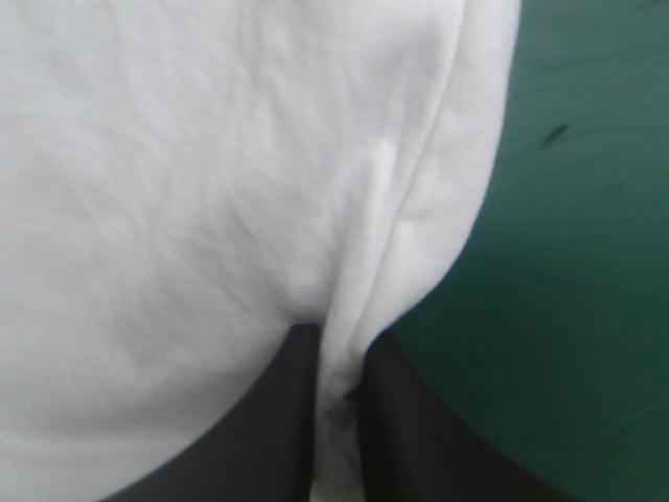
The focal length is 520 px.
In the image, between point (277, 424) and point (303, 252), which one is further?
point (303, 252)

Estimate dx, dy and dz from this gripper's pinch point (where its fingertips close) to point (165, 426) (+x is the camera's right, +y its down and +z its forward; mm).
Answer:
(-41, 15, 2)

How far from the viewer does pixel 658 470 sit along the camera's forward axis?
124mm

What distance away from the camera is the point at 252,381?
119mm

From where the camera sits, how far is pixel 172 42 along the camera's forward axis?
96mm

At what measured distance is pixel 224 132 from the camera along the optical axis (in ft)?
0.333

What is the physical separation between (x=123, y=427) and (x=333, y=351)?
0.187ft

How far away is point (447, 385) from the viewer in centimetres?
11.7

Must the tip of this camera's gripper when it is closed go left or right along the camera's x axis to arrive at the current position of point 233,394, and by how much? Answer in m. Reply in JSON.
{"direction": "left", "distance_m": 0.025}

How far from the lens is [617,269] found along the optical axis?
0.107 meters

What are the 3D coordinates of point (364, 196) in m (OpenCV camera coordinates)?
(0.006, -0.006, 0.102)

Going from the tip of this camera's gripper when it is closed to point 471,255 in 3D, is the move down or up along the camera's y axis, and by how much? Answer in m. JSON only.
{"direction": "up", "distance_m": 0.026}

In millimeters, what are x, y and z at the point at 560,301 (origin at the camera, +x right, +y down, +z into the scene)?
(48, 16, 109)

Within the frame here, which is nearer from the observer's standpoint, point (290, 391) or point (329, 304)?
point (290, 391)

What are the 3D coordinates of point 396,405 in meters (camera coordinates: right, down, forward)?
(0.010, 0.029, 0.084)

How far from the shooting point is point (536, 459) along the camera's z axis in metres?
0.123

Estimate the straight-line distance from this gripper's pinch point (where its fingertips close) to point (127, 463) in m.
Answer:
0.059

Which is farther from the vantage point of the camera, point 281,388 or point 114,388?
point 114,388

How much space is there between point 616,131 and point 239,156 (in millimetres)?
72

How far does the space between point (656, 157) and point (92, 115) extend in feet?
0.354

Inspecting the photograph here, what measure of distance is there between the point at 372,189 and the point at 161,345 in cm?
5.9

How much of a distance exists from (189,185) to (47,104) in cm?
3.0

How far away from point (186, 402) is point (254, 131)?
65 millimetres

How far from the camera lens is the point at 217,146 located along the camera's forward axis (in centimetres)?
10.2

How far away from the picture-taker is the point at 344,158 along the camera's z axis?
10.2 centimetres
